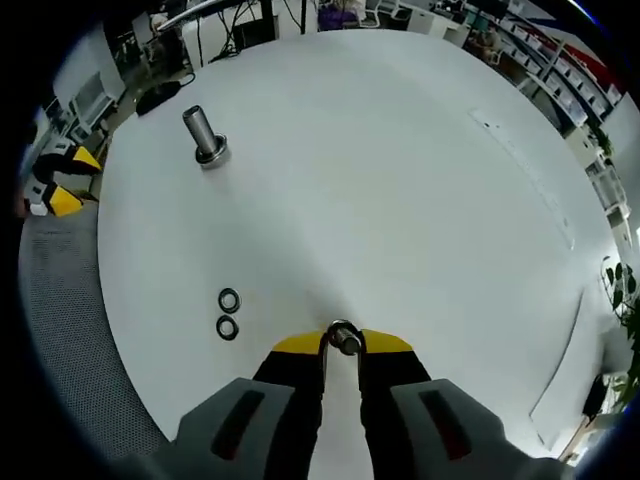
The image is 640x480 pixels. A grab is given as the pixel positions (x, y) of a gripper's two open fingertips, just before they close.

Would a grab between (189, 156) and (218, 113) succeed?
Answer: Yes

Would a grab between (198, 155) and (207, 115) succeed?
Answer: Yes

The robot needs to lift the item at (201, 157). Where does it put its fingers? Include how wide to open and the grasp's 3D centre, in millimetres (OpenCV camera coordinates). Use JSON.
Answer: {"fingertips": [[186, 151], [219, 118]], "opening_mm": 47, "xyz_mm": [-120, -98, 151]}

